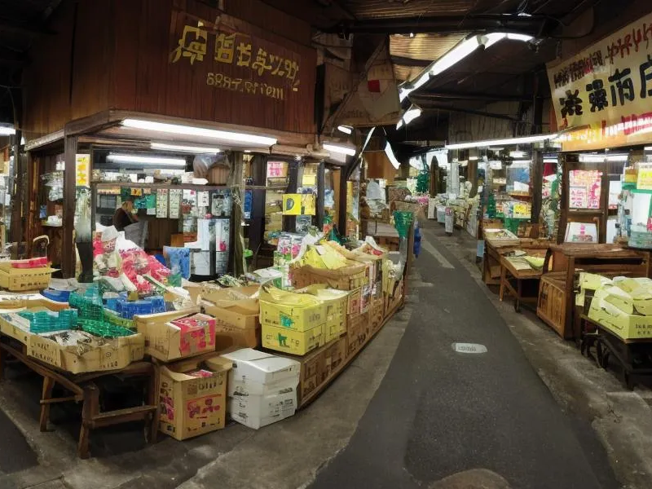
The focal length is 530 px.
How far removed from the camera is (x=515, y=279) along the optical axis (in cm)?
1471

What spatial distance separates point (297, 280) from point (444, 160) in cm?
2612

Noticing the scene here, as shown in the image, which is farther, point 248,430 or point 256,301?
point 256,301

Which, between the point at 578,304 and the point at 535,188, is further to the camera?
the point at 535,188

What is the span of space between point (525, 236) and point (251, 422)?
51.6 feet

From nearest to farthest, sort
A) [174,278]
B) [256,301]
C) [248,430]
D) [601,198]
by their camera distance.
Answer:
[248,430] → [256,301] → [174,278] → [601,198]

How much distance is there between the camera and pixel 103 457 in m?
5.40

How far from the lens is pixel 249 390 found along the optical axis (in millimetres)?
6299

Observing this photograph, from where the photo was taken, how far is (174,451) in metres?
5.63

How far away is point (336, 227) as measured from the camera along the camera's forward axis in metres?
15.8

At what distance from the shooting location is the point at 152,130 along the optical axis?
847cm

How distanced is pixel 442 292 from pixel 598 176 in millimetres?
5092

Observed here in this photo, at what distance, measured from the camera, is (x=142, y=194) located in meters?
14.5

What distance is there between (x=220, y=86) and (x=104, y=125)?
1878 millimetres

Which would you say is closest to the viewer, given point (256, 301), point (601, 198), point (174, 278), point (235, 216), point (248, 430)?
point (248, 430)

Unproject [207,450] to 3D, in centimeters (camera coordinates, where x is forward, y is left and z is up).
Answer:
(572, 129, -224)

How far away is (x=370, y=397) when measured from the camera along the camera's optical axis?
7.52 meters

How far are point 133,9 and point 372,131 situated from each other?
12.4 meters

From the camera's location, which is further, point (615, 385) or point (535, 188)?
point (535, 188)

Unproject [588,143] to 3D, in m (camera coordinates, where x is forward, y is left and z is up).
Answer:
(10.71, -5.29, 2.05)

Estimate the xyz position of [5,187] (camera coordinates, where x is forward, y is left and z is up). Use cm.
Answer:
(1460, 894, 158)

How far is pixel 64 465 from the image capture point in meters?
5.16

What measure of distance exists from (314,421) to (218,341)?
5.70 ft
